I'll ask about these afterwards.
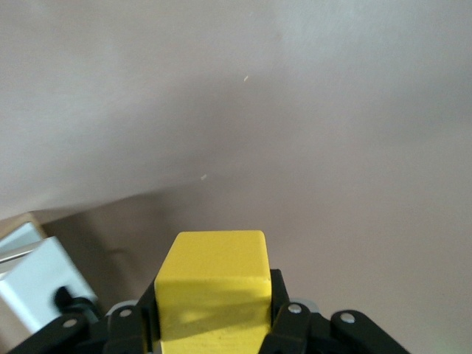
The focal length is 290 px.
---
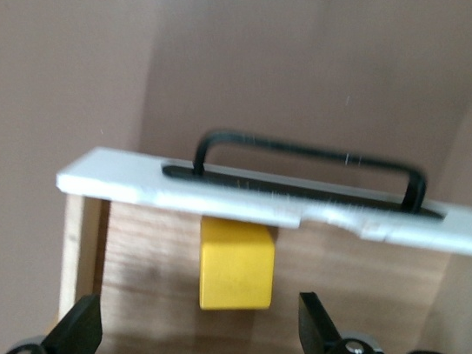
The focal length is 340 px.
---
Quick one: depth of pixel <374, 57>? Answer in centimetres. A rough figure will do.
Approximately 36 cm.

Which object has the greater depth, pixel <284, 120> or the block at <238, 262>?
Pixel <284, 120>.

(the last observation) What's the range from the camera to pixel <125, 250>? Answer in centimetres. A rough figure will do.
Approximately 27 cm.

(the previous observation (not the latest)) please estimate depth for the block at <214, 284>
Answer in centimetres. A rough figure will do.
Approximately 12 cm.

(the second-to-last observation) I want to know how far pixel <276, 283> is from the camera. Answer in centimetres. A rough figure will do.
Approximately 14 cm.

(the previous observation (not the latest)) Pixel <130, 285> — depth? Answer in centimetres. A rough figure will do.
Approximately 53 cm.

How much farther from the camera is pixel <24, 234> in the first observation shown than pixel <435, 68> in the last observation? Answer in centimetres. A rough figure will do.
8 cm.

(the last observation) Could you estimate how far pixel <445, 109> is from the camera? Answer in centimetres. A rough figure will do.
Approximately 38 cm.

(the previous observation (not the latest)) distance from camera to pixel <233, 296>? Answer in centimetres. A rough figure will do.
Approximately 12 cm.

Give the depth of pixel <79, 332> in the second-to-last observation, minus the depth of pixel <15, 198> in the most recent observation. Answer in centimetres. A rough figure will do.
-26 cm.

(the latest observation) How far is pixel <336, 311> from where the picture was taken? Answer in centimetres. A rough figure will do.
Approximately 31 cm.

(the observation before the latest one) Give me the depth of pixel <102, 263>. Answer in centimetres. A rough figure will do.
Approximately 51 cm.

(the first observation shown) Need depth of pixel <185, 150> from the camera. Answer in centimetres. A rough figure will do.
Approximately 42 cm.

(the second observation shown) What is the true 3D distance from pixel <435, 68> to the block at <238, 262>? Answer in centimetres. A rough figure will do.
Approximately 31 cm.

